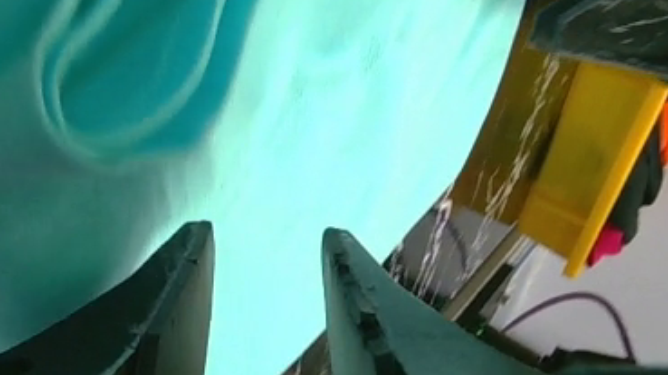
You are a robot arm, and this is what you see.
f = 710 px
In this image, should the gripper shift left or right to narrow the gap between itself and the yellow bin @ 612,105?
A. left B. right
B. right
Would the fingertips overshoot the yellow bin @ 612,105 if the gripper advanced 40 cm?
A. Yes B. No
A. Yes
